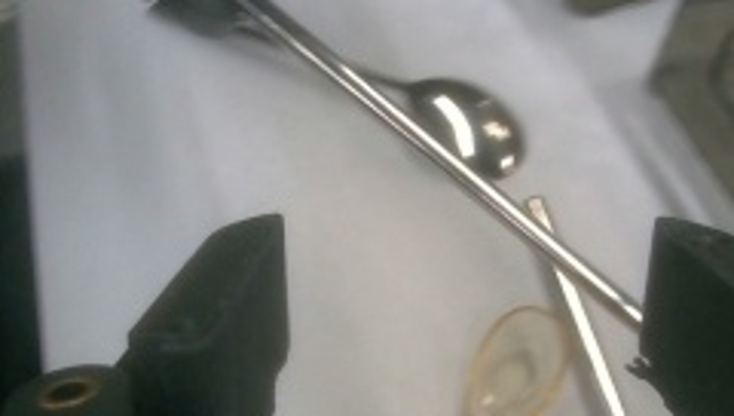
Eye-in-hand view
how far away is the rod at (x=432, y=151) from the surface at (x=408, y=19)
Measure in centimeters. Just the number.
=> 8.6
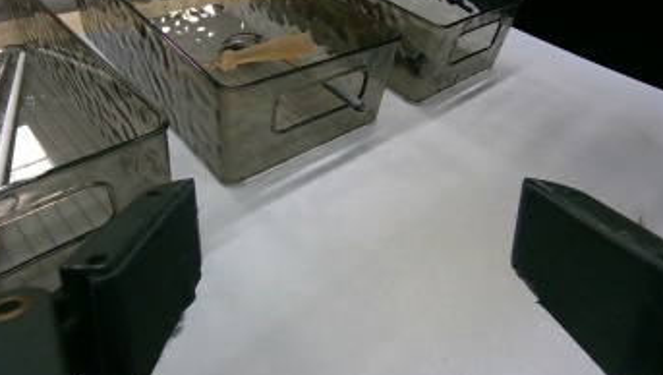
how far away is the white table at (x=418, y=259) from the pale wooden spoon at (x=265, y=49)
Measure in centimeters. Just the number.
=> 21.2
